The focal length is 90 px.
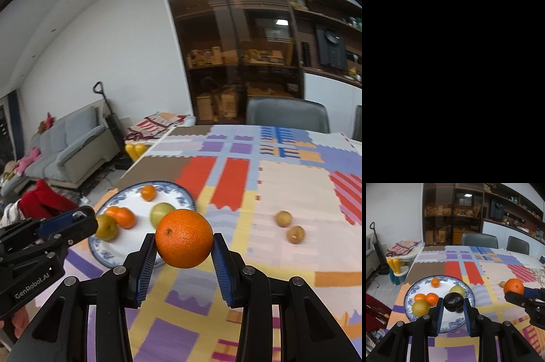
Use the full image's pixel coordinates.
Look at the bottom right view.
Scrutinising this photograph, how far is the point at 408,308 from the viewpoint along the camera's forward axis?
21.1 centimetres

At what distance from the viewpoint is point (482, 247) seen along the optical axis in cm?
70.7

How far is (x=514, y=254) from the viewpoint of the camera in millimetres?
684

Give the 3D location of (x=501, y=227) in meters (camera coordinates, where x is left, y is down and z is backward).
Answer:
(-0.671, -0.666, -1.061)

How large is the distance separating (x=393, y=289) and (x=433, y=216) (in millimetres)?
1282

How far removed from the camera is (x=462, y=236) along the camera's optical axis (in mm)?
706

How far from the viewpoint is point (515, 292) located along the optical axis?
4.66 inches

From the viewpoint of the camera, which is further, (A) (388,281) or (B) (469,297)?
(A) (388,281)

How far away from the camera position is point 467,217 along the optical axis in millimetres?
1179

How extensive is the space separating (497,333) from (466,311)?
0.041 metres

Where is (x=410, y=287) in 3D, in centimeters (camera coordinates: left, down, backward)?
(15.5, 5.0, -27.6)

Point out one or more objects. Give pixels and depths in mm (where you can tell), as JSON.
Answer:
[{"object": "blue-and-white plate", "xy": [466, 291]}, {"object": "dark plum", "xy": [453, 302], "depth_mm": 109}]

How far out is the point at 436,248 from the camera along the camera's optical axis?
61.1 cm

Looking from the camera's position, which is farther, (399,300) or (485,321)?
(399,300)

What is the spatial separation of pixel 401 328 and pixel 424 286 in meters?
0.249

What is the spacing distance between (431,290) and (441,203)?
4.134 ft

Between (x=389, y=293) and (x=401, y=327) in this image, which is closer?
(x=401, y=327)
